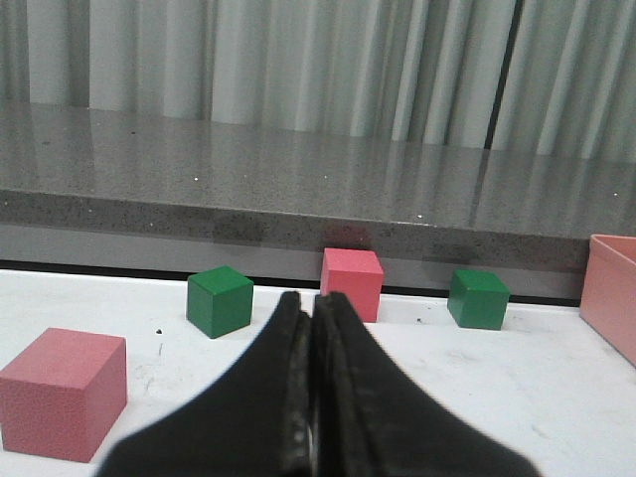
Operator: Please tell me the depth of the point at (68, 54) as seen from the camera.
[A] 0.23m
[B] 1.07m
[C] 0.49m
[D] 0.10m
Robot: B
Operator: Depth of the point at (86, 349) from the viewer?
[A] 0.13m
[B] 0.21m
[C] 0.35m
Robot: C
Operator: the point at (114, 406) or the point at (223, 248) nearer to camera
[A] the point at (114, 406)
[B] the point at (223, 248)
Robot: A
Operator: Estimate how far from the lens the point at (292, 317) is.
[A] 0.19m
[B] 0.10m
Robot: B
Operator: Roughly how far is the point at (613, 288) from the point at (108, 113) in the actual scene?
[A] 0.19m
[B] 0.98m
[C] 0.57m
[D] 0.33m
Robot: B
